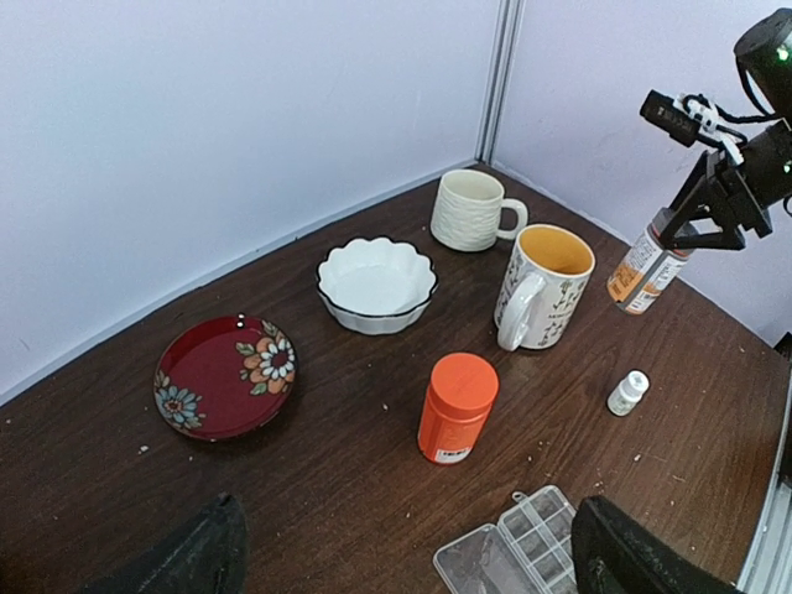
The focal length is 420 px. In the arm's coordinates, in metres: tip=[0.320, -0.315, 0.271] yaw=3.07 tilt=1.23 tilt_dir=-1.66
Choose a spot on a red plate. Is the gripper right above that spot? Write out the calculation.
Red plate: at (224, 378)
Where the gripper would land: below the image
Gap right in the image ~ -0.181 m
Gap up in the image ~ 0.209 m
Image right, in the arm's axes = (cos(yaw), sin(yaw)) = (cos(3.07), sin(3.07)) = (-0.997, 0.072)
Image up, in the arm's axes = (-sin(yaw), cos(yaw)) = (-0.072, -0.997)
Move = gap right * image right + gap up * image up = -0.181 * (-0.997, 0.072) + 0.209 * (-0.072, -0.997) = (0.165, -0.221) m
Goal = tip + move = (0.320, -0.315) + (0.165, -0.221) = (0.485, -0.536) m
Distance to move = sqrt(0.165**2 + (-0.221)**2) = 0.276 m
Lined up (within 0.02 m)? 0.276 >= 0.02, so no
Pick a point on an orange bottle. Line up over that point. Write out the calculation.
Orange bottle: at (463, 384)
Where the gripper would land: below the image
Gap right in the image ~ 0.047 m
Gap up in the image ~ 0.152 m
Image right, in the arm's axes = (cos(yaw), sin(yaw)) = (cos(3.07), sin(3.07)) = (-0.997, 0.072)
Image up, in the arm's axes = (-sin(yaw), cos(yaw)) = (-0.072, -0.997)
Move = gap right * image right + gap up * image up = 0.047 * (-0.997, 0.072) + 0.152 * (-0.072, -0.997) = (-0.058, -0.148) m
Goal = tip + move = (0.320, -0.315) + (-0.058, -0.148) = (0.262, -0.463) m
Distance to move = sqrt((-0.058)**2 + (-0.148)**2) = 0.159 m
Lined up before the move (within 0.02 m)? 0.159 >= 0.02, so no
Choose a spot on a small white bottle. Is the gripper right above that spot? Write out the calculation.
Small white bottle: at (631, 389)
Where the gripper would land: below the image
Gap right in the image ~ 0.242 m
Gap up in the image ~ 0.194 m
Image right, in the arm's axes = (cos(yaw), sin(yaw)) = (cos(3.07), sin(3.07)) = (-0.997, 0.072)
Image up, in the arm's axes = (-sin(yaw), cos(yaw)) = (-0.072, -0.997)
Move = gap right * image right + gap up * image up = 0.242 * (-0.997, 0.072) + 0.194 * (-0.072, -0.997) = (-0.255, -0.176) m
Goal = tip + move = (0.320, -0.315) + (-0.255, -0.176) = (0.065, -0.491) m
Distance to move = sqrt((-0.255)**2 + (-0.176)**2) = 0.310 m
Lined up (within 0.02 m)? 0.310 >= 0.02, so no
